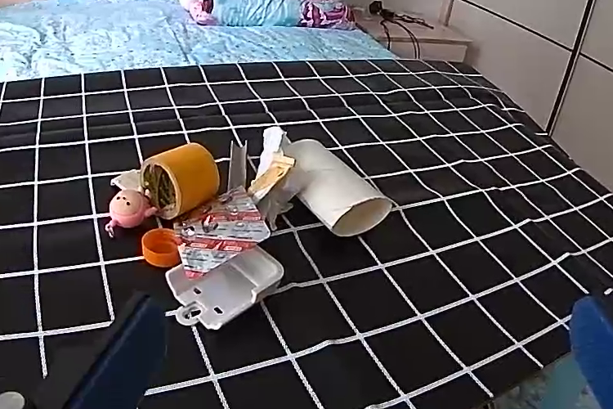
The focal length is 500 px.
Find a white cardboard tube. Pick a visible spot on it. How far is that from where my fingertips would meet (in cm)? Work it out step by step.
Where the fingertips would meet: at (370, 290), depth ~ 13.1 cm
White cardboard tube: at (342, 200), depth ~ 36.5 cm
Forward = object depth - fingertip depth = 36.5 - 13.1 = 23.4 cm
Right of the fingertips ~ -2.1 cm
Down from the fingertips ~ -0.5 cm
Distance = sqrt(forward**2 + right**2 + down**2) = sqrt(23.4**2 + (-2.1)**2 + (-0.5)**2) = 23.5 cm
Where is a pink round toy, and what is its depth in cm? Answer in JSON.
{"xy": [128, 211], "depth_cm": 32.0}
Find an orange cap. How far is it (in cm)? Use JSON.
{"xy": [160, 244], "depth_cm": 32.1}
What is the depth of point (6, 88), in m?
0.443
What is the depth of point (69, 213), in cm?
32.4
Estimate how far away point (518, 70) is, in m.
2.224
